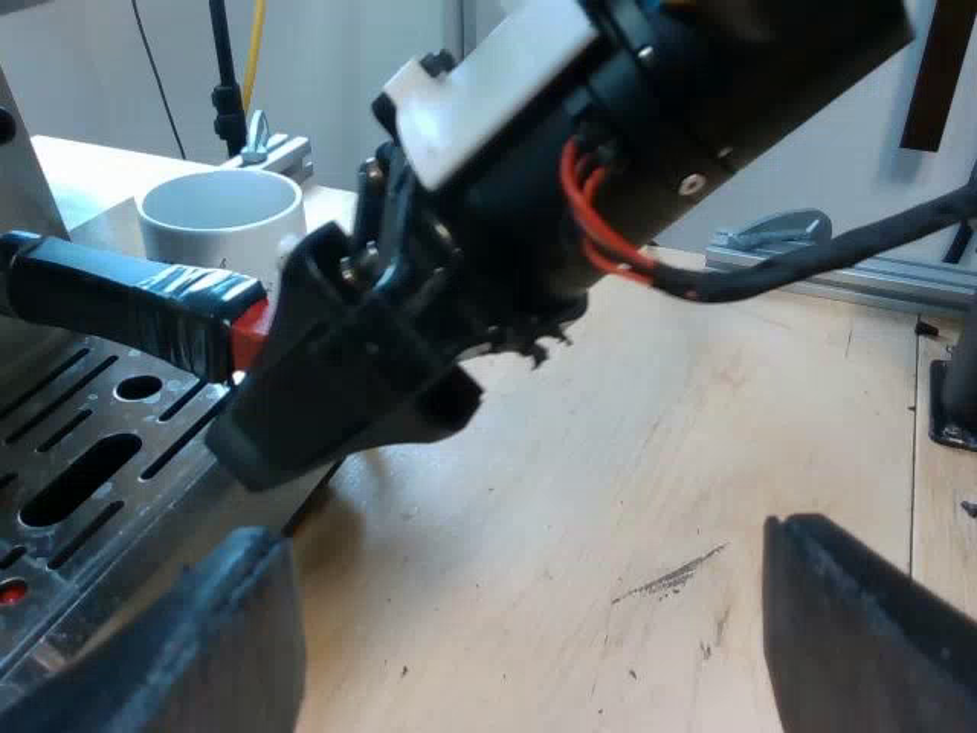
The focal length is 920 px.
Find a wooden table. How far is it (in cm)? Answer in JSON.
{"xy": [641, 458], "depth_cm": 45.5}
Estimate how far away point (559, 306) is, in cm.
23.4
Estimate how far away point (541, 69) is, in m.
0.196
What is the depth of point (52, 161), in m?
0.757
